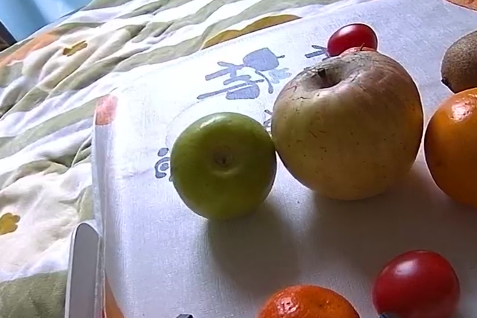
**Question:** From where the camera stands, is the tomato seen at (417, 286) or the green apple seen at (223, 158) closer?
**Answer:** The tomato

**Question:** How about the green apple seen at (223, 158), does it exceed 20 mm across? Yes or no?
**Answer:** Yes

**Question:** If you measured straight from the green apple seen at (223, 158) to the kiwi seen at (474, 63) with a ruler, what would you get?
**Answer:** 152 mm

